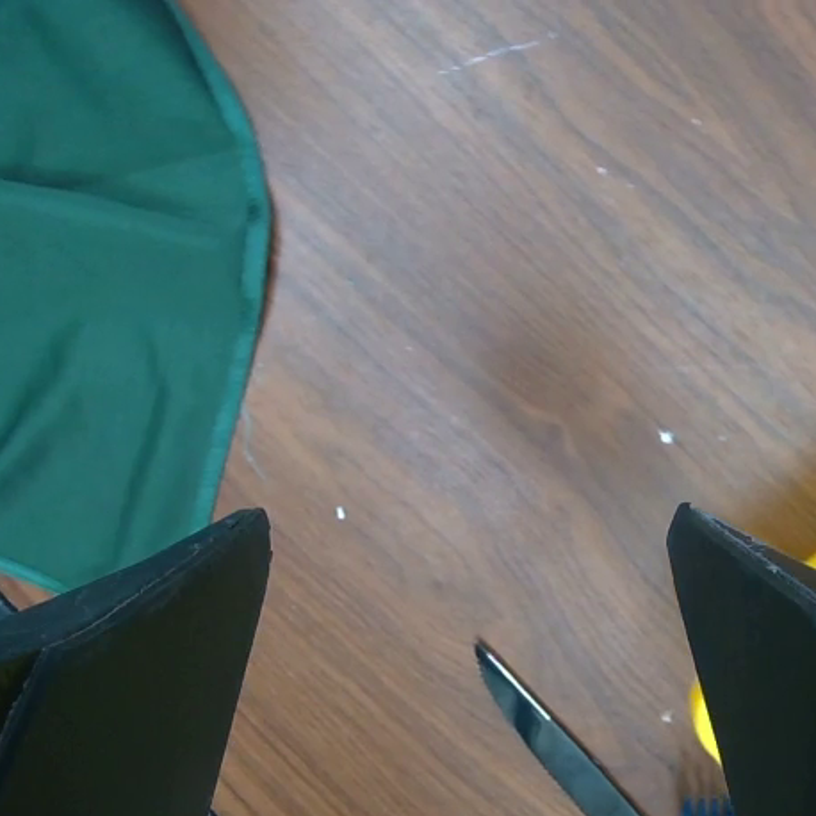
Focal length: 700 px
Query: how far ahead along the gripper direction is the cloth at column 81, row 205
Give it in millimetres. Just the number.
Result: 183
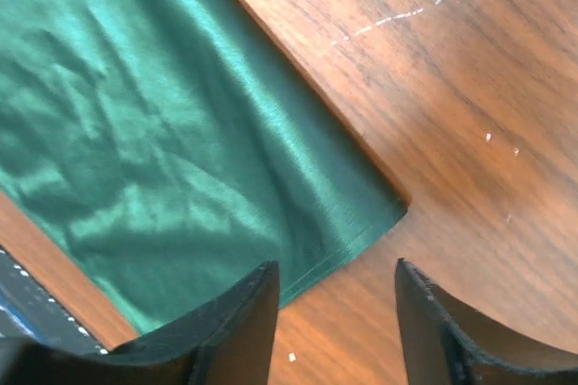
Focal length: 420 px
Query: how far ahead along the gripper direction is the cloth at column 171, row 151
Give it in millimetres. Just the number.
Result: 90
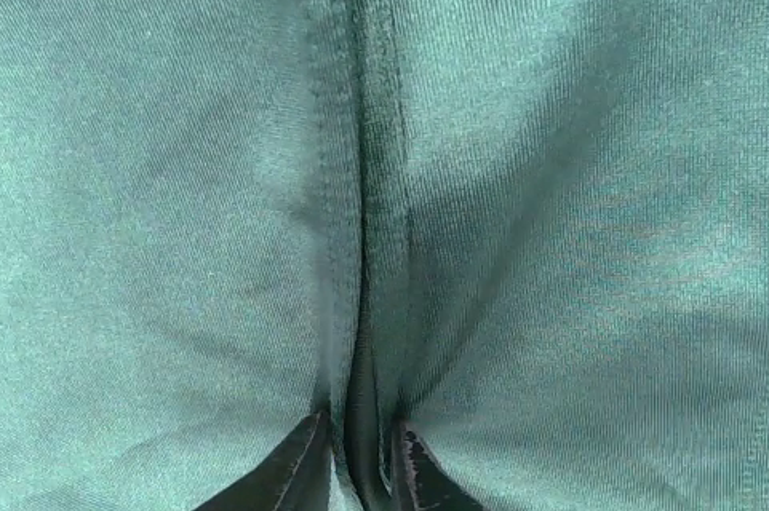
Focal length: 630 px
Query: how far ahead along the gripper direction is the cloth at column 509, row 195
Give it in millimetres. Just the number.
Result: 20
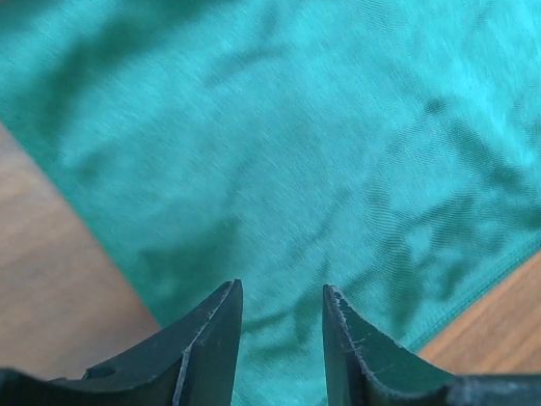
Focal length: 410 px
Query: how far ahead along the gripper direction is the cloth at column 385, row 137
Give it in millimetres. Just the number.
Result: 92
